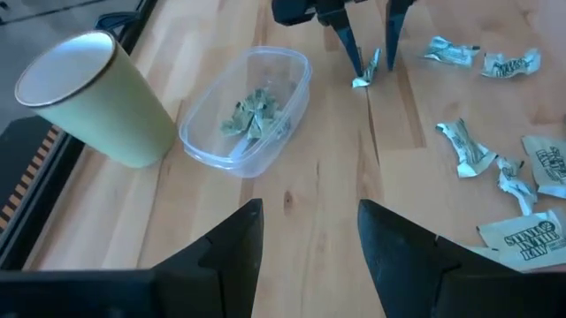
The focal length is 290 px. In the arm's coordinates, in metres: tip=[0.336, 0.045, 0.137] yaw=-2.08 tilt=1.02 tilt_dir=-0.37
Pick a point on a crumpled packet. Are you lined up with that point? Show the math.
Crumpled packet: at (367, 72)
Going straight down, the gripper lands at: (340, 292)
Offset right in the image ≈ 0.056 m
Offset up in the image ≈ 0.214 m
Image right, in the arm's axes = (cos(yaw), sin(yaw)) = (cos(-2.08), sin(-2.08)) = (-0.487, -0.873)
Image up, in the arm's axes = (-sin(yaw), cos(yaw)) = (0.873, -0.487)
Move = offset right * image right + offset up * image up = 0.056 * (-0.487, -0.873) + 0.214 * (0.873, -0.487) = (0.160, -0.153) m
Target = tip + move = (0.336, 0.045) + (0.160, -0.153) = (0.496, -0.108) m
Distance to move = sqrt(0.160^2 + (-0.153)^2) = 0.221 m
Lined up (within 0.02 m)? 0.221 >= 0.02, so no
